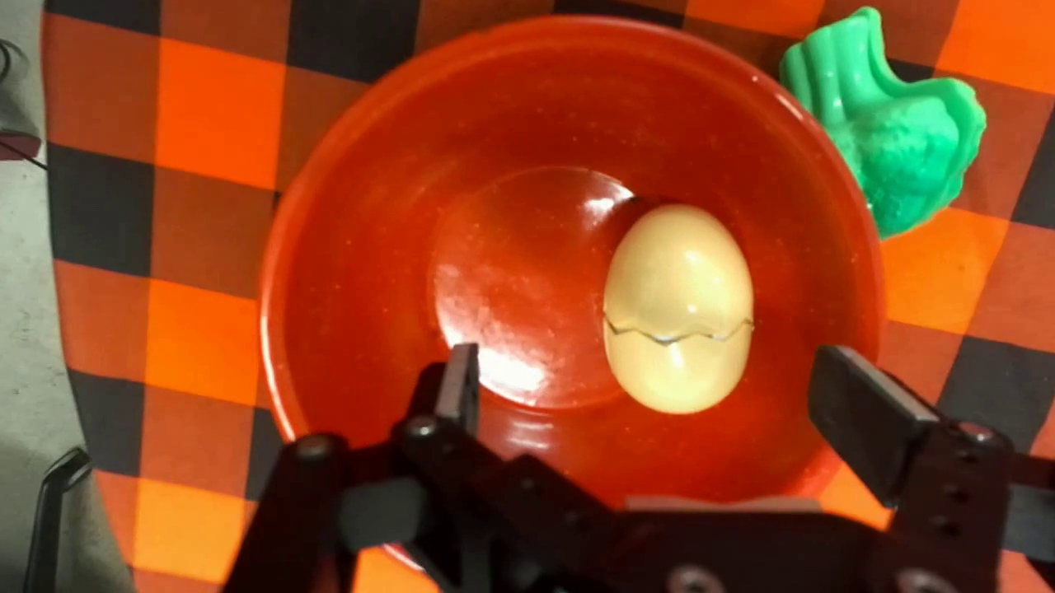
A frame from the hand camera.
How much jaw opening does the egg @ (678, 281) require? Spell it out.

four centimetres

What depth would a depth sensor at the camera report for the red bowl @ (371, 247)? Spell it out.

eighteen centimetres

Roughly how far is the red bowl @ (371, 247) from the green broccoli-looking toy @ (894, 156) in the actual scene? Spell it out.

fourteen centimetres

